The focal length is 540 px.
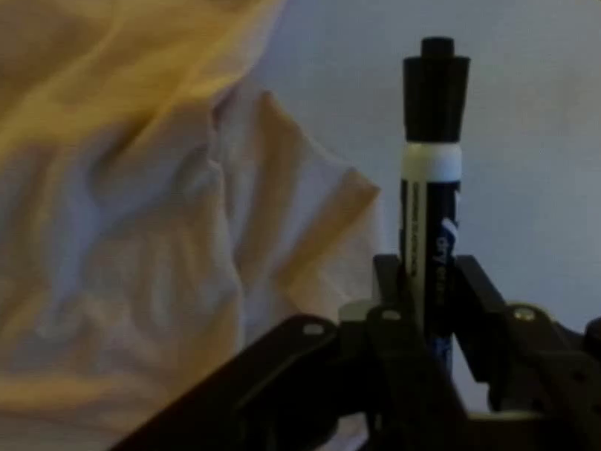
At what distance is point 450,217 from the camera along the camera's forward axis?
149mm

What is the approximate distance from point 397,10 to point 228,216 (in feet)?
0.400

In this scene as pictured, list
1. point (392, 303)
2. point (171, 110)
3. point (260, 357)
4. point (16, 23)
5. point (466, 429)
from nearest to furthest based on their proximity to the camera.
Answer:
1. point (466, 429)
2. point (260, 357)
3. point (392, 303)
4. point (171, 110)
5. point (16, 23)

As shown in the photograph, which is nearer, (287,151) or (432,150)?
(432,150)

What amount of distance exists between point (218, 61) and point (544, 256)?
0.169 meters

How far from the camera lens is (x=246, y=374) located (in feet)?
0.345

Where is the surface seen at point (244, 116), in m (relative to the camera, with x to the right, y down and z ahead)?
(-0.026, -0.050, 0.251)

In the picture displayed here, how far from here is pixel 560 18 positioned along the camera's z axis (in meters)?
0.232

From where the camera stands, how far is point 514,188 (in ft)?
0.804

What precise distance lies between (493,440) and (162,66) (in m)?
0.206

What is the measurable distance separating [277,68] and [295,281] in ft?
0.329

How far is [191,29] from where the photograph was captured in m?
0.244

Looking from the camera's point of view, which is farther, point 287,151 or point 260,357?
point 287,151

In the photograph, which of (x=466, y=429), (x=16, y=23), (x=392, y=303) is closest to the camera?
(x=466, y=429)

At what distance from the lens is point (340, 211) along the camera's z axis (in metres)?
0.255

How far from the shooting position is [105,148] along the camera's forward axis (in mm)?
242

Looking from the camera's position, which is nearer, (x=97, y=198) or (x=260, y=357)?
(x=260, y=357)

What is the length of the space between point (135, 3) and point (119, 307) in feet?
0.473

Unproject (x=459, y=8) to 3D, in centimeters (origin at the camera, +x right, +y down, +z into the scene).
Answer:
(7.1, -9.7, 23.8)

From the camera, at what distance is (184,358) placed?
26.9 centimetres

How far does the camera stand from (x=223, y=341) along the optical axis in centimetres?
26.2

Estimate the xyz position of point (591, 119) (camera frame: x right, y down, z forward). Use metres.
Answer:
(0.130, -0.047, 0.236)

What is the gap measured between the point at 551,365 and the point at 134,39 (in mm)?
219
